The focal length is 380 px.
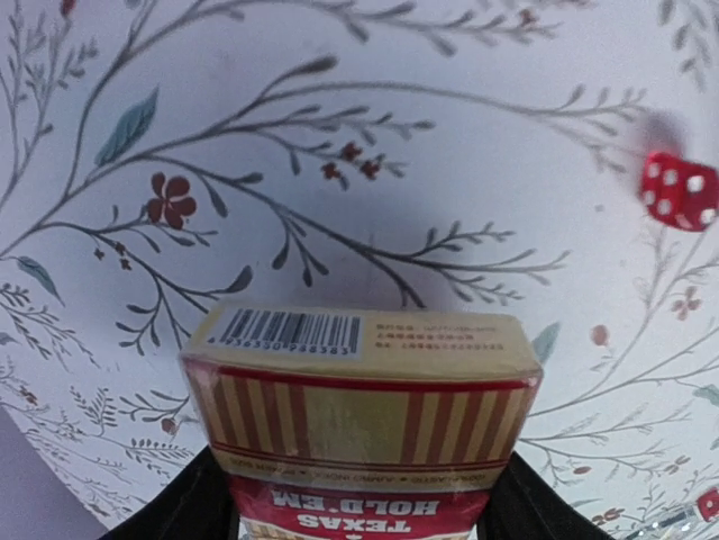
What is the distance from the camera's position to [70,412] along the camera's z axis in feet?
0.470

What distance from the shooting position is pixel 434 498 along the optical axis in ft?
0.237

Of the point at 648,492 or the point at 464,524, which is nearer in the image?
the point at 464,524

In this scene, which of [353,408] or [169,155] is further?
[169,155]

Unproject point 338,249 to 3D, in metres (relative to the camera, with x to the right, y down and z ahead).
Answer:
(-0.004, -0.004, 0.092)

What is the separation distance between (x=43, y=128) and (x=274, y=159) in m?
0.078

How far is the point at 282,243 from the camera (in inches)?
3.65

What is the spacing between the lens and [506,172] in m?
0.080

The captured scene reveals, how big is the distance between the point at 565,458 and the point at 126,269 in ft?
0.549

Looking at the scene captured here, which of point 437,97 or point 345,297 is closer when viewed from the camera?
point 437,97

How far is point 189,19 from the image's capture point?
2.79 inches

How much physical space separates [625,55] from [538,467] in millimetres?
138

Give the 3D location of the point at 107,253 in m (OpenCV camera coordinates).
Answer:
(-0.076, -0.003, 0.100)

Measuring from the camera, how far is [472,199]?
8.3 cm

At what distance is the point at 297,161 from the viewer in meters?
0.084

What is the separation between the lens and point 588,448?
0.116 m

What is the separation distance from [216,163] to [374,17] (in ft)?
0.162
